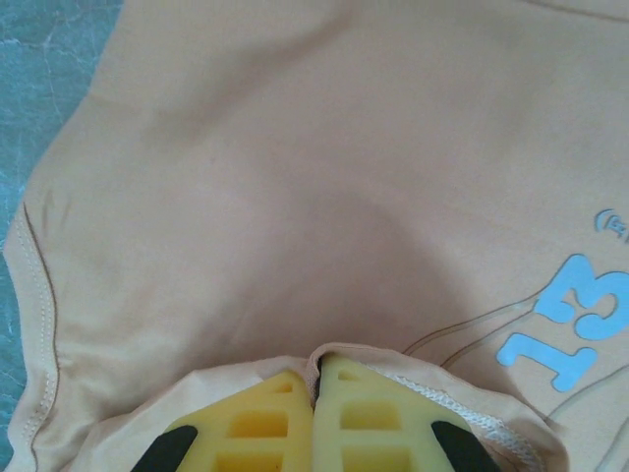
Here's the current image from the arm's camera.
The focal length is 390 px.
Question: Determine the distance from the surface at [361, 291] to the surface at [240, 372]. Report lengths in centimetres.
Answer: 5.0 centimetres.

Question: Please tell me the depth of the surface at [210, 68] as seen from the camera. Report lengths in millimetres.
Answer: 121 millimetres.

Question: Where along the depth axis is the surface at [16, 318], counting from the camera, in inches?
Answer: 6.4 inches.

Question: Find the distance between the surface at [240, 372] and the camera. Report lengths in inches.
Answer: 5.3 inches.

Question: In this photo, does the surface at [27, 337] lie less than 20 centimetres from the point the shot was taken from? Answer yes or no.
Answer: Yes.

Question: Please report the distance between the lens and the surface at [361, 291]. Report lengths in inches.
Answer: 5.2 inches.

